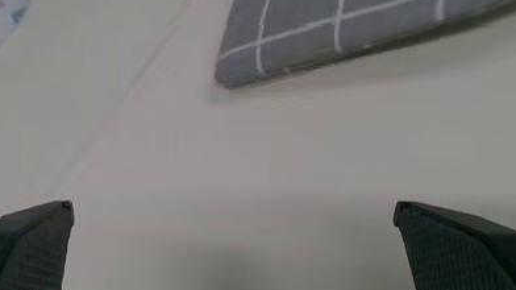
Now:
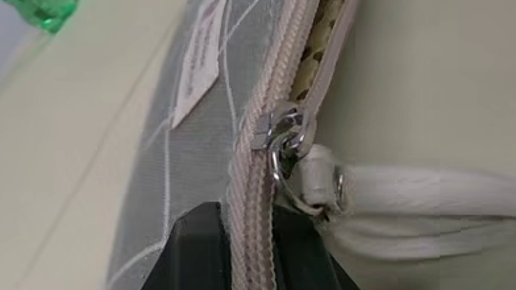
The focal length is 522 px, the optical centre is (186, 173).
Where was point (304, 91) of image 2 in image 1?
out of view
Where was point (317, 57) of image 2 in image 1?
out of view
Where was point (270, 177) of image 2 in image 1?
out of view
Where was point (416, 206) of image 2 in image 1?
out of view
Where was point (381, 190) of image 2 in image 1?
out of view
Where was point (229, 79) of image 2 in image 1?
out of view
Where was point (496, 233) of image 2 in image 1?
out of view
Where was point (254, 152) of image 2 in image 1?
out of view
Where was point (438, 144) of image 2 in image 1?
out of view
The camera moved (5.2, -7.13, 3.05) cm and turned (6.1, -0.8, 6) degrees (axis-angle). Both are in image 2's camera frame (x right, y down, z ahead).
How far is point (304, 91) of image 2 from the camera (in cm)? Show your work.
Same point in image 1: out of view, so can't triangulate
Estimated depth ≈ 9.5 cm
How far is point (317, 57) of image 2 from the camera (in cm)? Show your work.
Same point in image 1: out of view, so can't triangulate
Estimated depth ≈ 10.1 cm
